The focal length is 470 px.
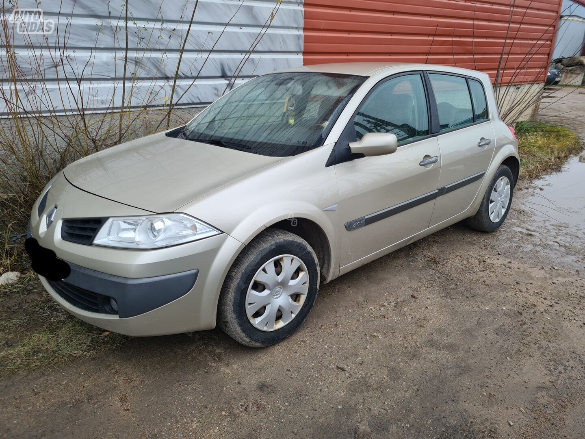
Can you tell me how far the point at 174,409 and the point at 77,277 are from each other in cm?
79

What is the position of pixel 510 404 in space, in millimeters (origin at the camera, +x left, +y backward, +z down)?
(-1072, -2299, 910)

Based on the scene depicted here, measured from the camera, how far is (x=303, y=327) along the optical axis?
9.53 ft

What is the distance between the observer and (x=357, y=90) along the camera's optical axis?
3.00 m

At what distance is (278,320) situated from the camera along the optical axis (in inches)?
105

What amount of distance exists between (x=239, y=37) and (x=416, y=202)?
3.21 meters

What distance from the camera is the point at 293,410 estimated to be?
2.24 m

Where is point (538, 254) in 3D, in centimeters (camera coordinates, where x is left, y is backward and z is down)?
(-211, -400, 30)

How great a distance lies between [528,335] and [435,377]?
30.8 inches

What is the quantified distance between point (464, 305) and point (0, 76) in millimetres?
4124

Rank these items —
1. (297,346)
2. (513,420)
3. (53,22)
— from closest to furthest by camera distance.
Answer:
(513,420) < (297,346) < (53,22)

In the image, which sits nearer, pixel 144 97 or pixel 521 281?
pixel 521 281

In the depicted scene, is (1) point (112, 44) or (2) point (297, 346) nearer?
(2) point (297, 346)

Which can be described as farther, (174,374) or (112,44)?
(112,44)

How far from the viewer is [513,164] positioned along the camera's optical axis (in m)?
4.43

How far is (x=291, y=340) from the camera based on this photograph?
109 inches

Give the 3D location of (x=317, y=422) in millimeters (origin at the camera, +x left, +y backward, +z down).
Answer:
(-118, -2170, 946)

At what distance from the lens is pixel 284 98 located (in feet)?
10.5

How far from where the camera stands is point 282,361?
2.59 m

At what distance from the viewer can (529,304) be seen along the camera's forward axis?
321 cm

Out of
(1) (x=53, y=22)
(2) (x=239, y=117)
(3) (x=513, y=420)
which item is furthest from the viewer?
(1) (x=53, y=22)

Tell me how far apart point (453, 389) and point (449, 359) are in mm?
250

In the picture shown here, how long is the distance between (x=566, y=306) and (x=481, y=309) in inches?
24.0
